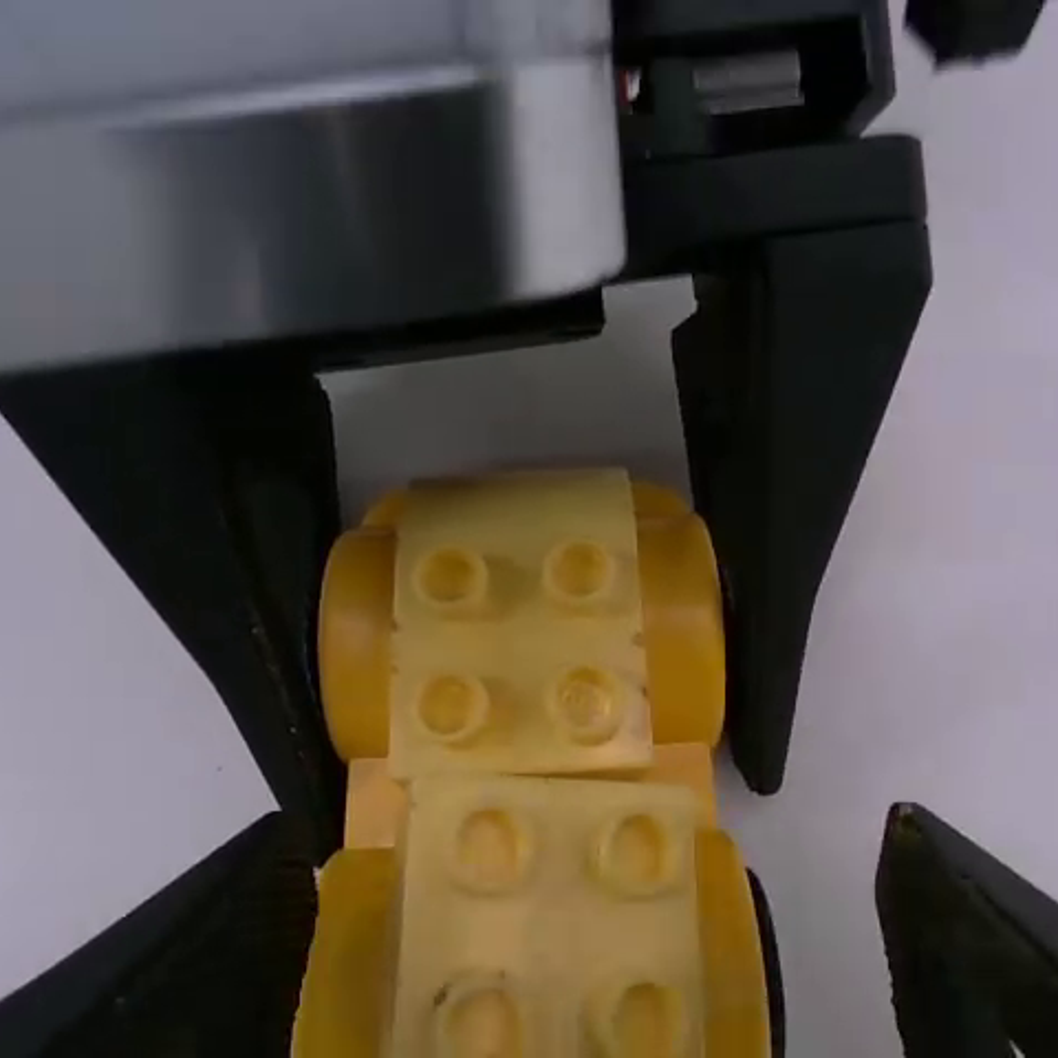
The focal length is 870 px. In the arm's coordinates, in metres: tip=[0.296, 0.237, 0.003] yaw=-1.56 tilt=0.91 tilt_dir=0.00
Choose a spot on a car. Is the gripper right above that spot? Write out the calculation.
Car: at (552, 893)
Going straight down, the gripper lands at: (593, 857)
Gap right in the picture ≈ -0.005 m
Gap up in the picture ≈ -0.003 m
Picture right, in the arm's axes = (cos(yaw), sin(yaw)) = (cos(-1.56), sin(-1.56)) = (0.011, -1.000)
Picture up, in the arm's axes = (-sin(yaw), cos(yaw)) = (1.000, 0.011)
Move = gap right · picture right + gap up · picture up = -0.005 · (0.011, -1.000) + (-0.003) · (1.000, 0.011) = (-0.003, 0.005) m
New position = tip + move = (0.296, 0.237) + (-0.003, 0.005) = (0.293, 0.242) m
Distance to move = √((-0.003)² + 0.005²) = 0.006 m
Lined up (within 0.02 m)? 0.006 < 0.02, so yes
